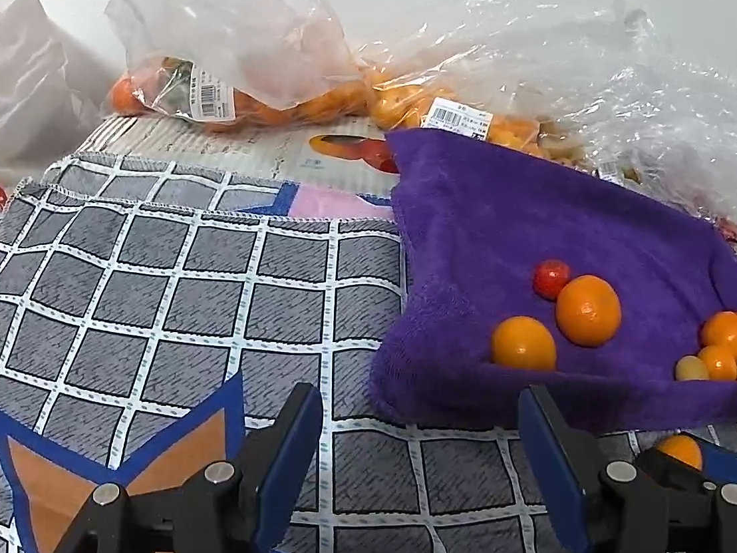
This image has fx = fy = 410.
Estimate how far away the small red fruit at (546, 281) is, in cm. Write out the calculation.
Real span ~ 2.5 cm
Edge pixels: (537, 294), (561, 261)
Span in pixels = sqrt((561 - 537)**2 + (294 - 261)**2) = 41 px
Depth = focal length * real span / span in pixels = 410 * 2.5 / 41 = 25.0 cm
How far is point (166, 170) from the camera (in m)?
0.23
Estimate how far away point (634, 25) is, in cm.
35.1
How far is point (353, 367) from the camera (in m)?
0.18
